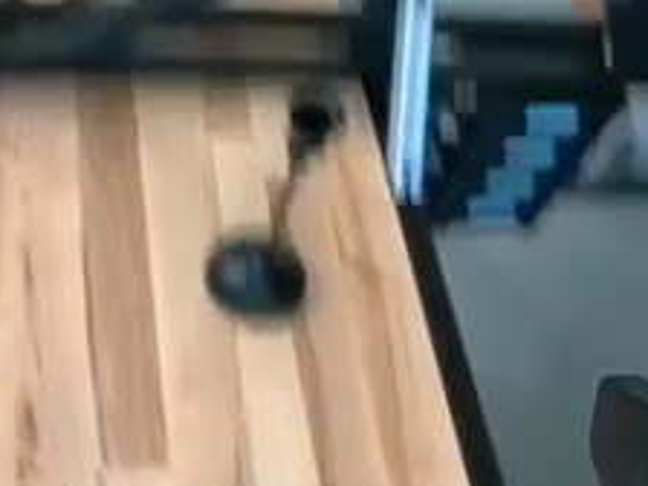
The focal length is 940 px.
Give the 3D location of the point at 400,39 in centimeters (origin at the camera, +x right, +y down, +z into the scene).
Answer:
(5.2, -14.6, 69.0)

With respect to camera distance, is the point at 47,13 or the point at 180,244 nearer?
the point at 180,244

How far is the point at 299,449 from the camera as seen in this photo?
0.57 metres

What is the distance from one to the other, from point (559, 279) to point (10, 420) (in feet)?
4.66

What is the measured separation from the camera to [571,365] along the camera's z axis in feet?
5.58

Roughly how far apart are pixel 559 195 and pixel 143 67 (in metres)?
0.42

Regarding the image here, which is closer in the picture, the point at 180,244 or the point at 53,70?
the point at 180,244

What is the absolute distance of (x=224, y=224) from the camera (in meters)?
0.65

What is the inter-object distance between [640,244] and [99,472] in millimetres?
1576

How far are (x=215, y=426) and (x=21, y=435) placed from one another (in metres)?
0.12

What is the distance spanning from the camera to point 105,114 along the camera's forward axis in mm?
682

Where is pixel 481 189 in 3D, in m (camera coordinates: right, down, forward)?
(0.140, -0.048, 0.881)

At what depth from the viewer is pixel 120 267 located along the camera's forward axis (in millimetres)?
611

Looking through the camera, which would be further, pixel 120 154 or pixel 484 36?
pixel 484 36

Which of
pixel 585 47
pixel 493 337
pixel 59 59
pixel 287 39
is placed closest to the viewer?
pixel 59 59

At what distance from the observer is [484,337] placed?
1686 mm

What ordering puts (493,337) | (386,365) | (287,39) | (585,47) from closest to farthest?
(386,365), (287,39), (585,47), (493,337)

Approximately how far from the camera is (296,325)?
24.38 inches

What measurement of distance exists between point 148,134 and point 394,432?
27.7 cm

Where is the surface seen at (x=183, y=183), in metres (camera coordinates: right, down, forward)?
(-0.101, -0.042, 0.663)

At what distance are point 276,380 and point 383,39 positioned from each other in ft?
0.92

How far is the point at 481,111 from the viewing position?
31.51 inches

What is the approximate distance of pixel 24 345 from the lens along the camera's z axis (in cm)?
56.0
